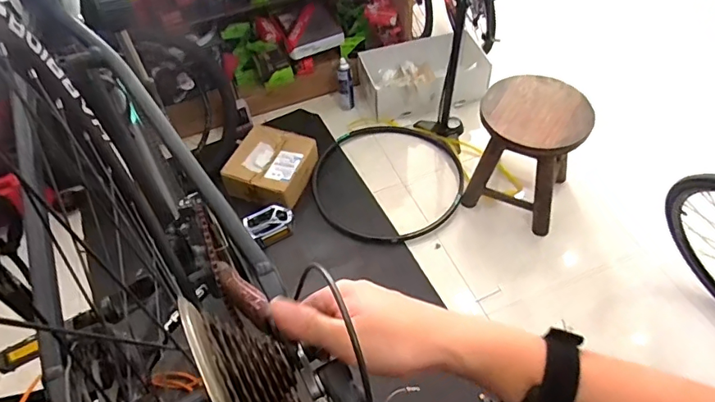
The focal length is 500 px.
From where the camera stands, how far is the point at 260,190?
181.4cm

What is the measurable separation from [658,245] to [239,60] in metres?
1.80

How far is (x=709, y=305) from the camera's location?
1.57 meters

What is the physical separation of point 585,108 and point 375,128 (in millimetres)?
850

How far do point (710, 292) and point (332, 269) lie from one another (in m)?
1.24

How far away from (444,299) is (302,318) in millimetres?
1338

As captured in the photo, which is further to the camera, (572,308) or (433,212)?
(433,212)

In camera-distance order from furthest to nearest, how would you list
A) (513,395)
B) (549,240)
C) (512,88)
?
1. (549,240)
2. (512,88)
3. (513,395)

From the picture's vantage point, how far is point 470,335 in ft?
1.06

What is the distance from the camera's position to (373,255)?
1792 mm

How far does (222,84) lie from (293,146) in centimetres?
39.0

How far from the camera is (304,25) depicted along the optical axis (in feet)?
7.40

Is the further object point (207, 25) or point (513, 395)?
point (207, 25)

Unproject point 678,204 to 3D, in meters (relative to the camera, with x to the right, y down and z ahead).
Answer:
(0.910, 0.010, 1.410)

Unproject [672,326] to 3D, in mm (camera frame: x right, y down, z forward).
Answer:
(1027, 407, 1619)

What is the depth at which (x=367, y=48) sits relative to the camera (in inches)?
90.93

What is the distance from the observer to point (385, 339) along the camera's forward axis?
33.4 cm

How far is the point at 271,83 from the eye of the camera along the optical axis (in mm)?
2229

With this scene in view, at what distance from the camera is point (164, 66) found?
6.727 feet

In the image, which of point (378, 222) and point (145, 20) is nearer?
point (378, 222)

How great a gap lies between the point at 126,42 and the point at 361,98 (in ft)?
4.28

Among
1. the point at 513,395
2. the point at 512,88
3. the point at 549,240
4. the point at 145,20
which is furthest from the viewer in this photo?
the point at 145,20

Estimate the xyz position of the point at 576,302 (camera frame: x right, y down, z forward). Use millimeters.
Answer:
(763, 354, 1736)
